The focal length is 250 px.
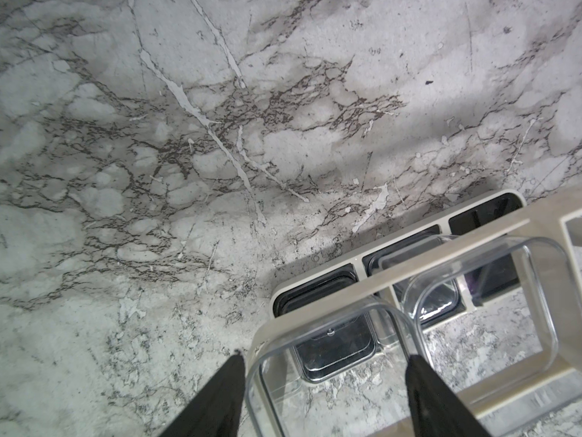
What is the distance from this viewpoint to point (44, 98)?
21.5 centimetres

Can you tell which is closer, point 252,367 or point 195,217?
point 252,367

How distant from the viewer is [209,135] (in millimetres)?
212

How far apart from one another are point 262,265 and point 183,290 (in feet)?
0.22

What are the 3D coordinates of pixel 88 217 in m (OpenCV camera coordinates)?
(-0.156, -0.001, 0.217)

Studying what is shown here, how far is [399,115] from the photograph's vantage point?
20.5cm

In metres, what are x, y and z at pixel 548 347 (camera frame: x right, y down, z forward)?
(0.140, 0.065, 0.118)

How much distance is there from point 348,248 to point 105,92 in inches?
8.73

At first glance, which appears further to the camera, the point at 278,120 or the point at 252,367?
the point at 278,120

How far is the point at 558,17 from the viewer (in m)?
0.20

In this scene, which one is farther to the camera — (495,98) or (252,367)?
(495,98)

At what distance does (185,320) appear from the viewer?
21.7 centimetres

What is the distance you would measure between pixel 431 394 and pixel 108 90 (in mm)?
269

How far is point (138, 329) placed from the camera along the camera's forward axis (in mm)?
218

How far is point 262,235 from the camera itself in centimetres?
21.2

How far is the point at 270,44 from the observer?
8.18 inches

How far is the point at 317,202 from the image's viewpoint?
0.21 m

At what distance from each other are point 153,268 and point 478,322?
28.4cm

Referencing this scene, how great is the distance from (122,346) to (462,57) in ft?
1.19

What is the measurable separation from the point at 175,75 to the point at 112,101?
0.05 meters

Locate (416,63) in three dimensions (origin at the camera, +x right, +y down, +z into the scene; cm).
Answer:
(10.6, -12.3, 20.3)
